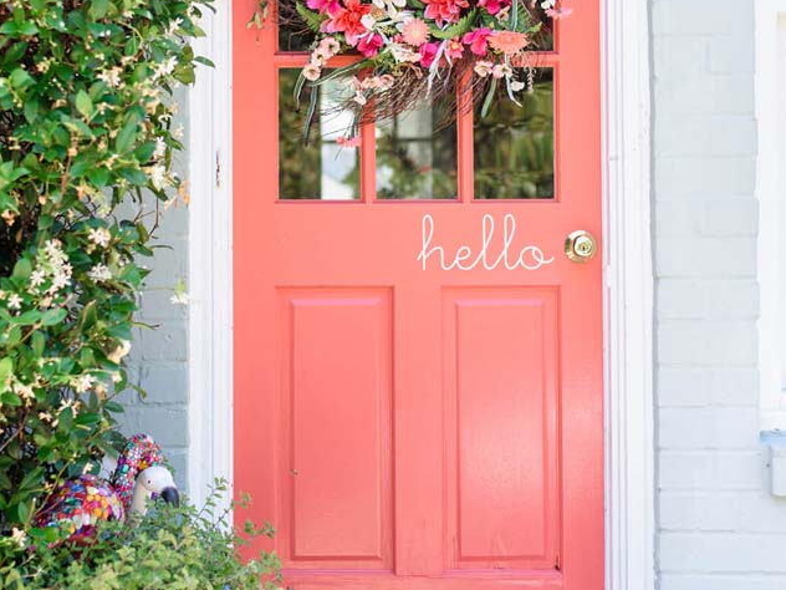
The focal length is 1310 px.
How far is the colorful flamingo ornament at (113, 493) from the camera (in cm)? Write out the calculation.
Endpoints: (36, 521), (174, 477)
Real size ≈ 28.7 cm
Apparent size = √((174 − 36)² + (521 − 477)²) = 145 px
Distance from the camera = focal length × real size / apparent size = 1310 × 28.7 / 145 = 259.3 cm
